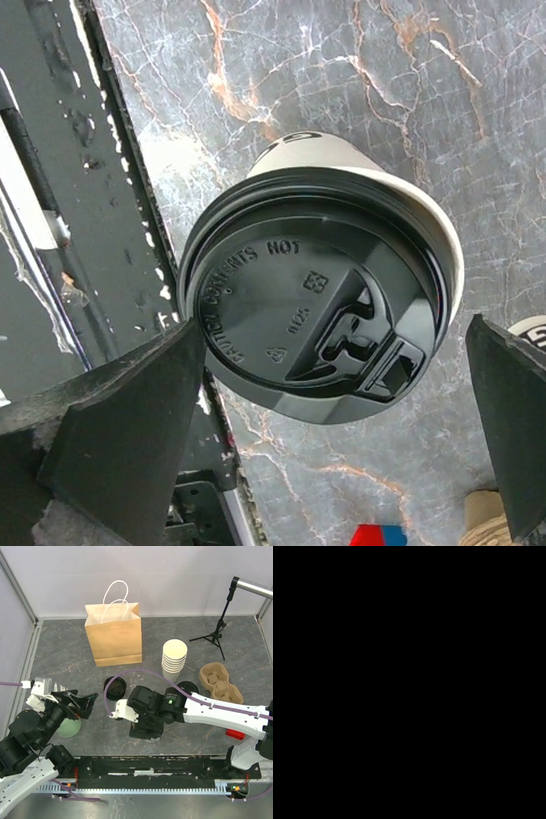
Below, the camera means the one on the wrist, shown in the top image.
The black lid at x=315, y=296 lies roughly 0.012 metres from the fingertips.
